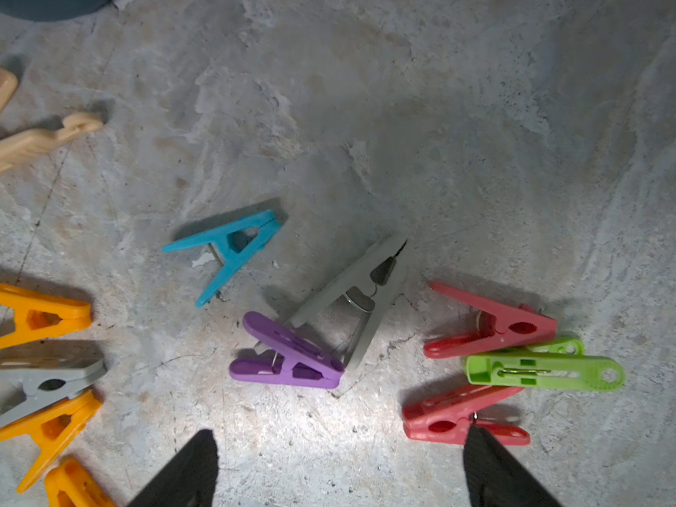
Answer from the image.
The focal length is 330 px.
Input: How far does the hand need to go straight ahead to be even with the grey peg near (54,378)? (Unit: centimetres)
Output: about 3.9 cm
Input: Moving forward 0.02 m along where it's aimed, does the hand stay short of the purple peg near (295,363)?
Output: yes
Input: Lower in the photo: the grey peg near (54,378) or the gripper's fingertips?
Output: the gripper's fingertips
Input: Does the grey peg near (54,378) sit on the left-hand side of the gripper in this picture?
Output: yes
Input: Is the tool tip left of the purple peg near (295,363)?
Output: no
